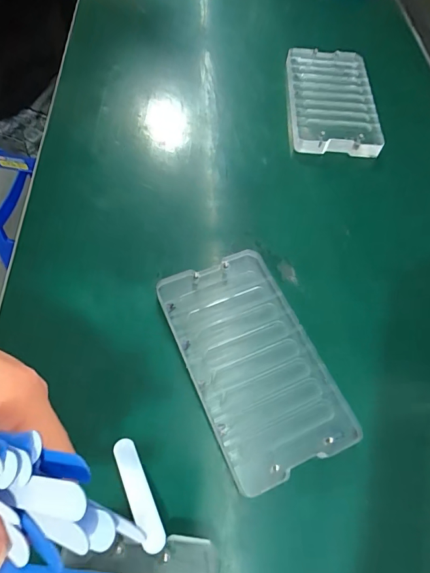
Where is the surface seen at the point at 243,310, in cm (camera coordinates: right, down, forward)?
(1.7, 1.4, 21.7)

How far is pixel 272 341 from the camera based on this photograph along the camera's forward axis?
208 mm

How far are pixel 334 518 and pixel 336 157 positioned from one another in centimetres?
24.7

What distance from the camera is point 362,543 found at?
175 millimetres

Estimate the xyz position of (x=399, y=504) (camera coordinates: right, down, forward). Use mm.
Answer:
(94, 111, 190)

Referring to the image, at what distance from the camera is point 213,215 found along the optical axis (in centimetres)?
26.0

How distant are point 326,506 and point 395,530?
3.7 cm

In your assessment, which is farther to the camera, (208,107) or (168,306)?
(208,107)

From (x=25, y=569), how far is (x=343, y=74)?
0.389 metres

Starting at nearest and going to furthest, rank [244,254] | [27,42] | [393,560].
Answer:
[393,560] → [244,254] → [27,42]

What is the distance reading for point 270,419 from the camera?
0.188m

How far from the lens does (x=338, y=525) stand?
177 millimetres

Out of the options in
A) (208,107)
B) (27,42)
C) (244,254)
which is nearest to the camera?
(244,254)

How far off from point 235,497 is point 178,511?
0.092ft

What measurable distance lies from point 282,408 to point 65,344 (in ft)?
0.406

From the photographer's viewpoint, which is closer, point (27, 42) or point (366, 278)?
point (366, 278)

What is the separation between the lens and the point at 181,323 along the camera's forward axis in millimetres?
208

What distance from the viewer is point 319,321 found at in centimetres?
23.5

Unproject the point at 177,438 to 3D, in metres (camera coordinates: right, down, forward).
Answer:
(-0.019, 0.077, 0.190)

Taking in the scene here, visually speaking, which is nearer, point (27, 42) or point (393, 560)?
point (393, 560)

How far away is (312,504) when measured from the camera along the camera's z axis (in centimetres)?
18.0

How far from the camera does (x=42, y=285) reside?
8.93 inches

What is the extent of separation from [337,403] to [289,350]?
3.6 centimetres
